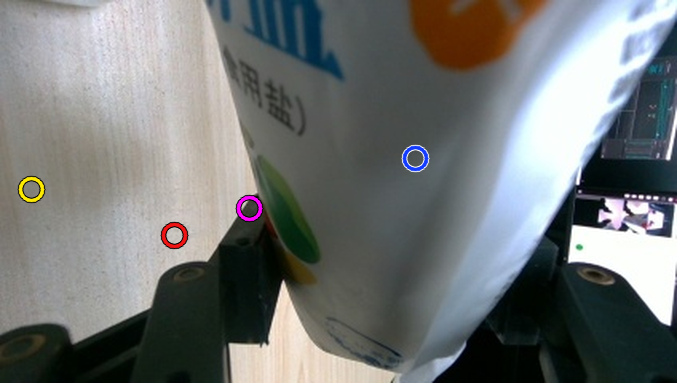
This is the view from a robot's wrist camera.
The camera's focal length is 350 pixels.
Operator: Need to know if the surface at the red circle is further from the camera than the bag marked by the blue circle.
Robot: Yes.
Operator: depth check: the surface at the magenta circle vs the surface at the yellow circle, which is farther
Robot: The surface at the yellow circle.
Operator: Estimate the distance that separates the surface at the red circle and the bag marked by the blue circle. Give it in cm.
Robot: Approximately 15.2 centimetres.
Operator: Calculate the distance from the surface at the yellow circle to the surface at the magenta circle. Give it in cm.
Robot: Approximately 8.6 centimetres.
